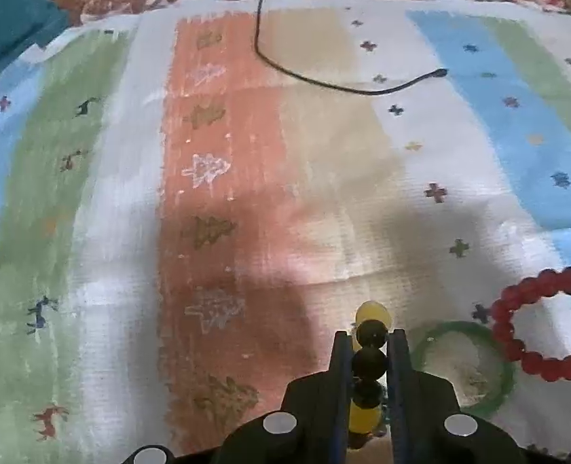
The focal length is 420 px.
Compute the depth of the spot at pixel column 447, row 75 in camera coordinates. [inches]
The depth is 17.0 inches.
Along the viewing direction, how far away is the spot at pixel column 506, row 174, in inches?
Approximately 13.6 inches.
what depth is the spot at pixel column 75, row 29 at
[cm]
The depth is 50.8 centimetres.
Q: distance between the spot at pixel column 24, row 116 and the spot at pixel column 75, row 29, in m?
Roughly 0.184 metres in a straight line.
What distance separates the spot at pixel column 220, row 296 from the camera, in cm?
Its depth is about 29.1 centimetres.
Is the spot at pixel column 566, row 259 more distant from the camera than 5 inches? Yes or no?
Yes.
